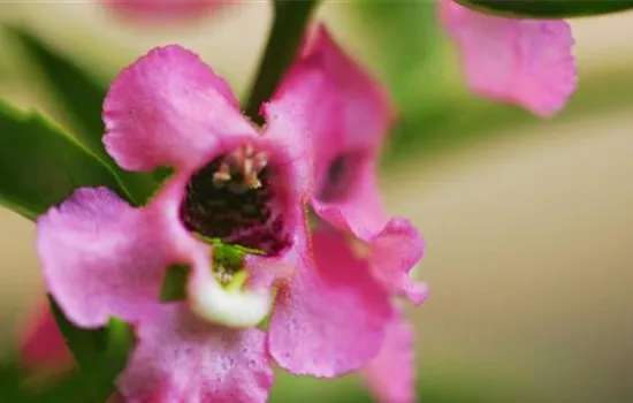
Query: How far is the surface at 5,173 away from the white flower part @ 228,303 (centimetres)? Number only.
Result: 1.4
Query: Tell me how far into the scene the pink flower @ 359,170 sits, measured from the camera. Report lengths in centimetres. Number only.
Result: 11.2
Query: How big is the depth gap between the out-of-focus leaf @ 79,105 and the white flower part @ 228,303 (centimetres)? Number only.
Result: 2.7
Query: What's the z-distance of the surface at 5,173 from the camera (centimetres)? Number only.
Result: 9.6
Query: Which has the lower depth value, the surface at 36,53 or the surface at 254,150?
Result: surface at 254,150
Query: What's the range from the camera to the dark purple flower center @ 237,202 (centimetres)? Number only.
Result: 10.1
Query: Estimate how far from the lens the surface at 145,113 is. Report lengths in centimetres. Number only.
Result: 9.3
